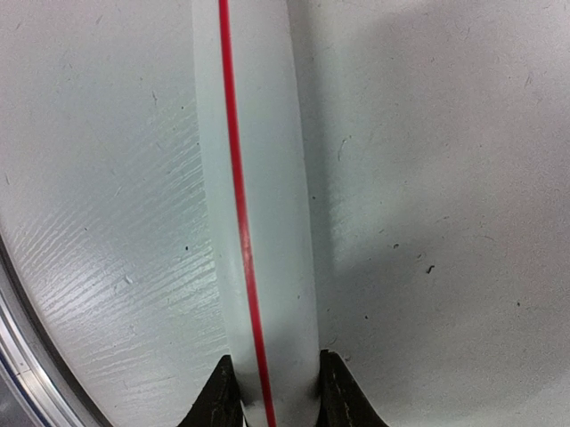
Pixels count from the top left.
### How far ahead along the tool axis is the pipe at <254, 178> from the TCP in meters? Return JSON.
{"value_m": 0.011}

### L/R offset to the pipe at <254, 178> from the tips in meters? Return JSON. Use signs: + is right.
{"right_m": -0.008}

